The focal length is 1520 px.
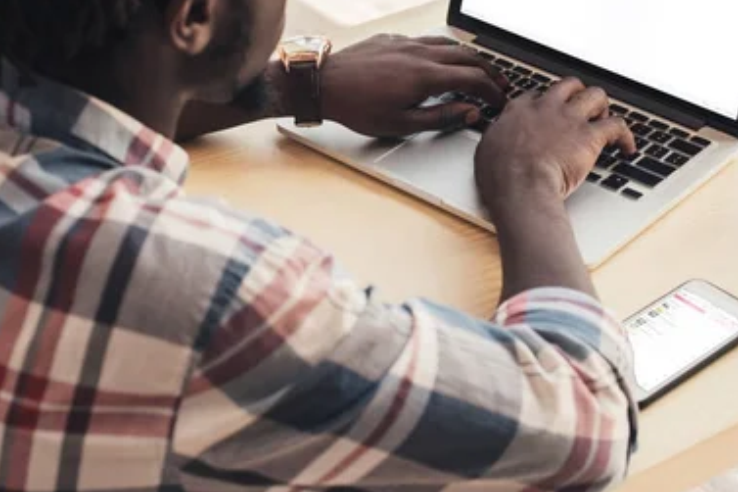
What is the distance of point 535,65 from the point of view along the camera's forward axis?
151 cm

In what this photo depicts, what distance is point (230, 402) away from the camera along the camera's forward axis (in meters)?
0.86

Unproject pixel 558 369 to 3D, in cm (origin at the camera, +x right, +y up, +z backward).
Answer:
(12, -8, -98)

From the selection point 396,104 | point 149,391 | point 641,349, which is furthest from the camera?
point 396,104

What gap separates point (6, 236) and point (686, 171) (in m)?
0.69

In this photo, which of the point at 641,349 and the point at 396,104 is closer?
the point at 641,349

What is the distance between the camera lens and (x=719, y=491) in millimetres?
2027

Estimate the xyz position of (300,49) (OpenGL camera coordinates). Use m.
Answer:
(-0.06, 0.18, -1.43)

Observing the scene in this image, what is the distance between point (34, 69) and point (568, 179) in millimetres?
481

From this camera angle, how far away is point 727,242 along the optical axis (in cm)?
127

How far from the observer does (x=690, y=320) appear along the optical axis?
45.6 inches

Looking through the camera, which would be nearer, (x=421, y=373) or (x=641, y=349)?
(x=421, y=373)

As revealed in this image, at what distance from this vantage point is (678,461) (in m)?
1.05

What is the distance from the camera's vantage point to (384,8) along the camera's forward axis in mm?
3256

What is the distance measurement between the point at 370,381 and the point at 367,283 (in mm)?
341

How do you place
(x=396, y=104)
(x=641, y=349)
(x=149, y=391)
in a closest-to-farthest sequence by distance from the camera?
(x=149, y=391) → (x=641, y=349) → (x=396, y=104)

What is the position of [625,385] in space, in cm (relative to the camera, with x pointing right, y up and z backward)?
(17, -9, -102)

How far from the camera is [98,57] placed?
0.95 metres

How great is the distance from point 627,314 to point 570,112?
213 millimetres

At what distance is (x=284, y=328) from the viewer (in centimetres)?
87

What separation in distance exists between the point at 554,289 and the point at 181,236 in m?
0.32

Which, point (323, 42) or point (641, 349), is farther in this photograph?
point (323, 42)

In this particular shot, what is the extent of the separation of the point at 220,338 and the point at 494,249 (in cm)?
45
